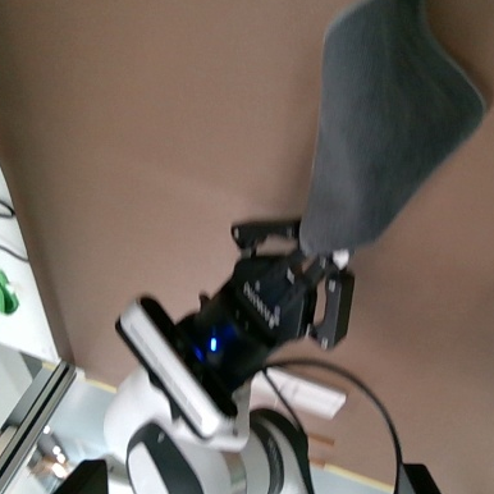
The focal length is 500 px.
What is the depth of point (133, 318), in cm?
41.4
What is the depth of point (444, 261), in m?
0.614
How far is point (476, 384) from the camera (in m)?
0.792
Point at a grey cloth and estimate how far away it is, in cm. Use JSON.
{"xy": [399, 105], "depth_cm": 44.7}
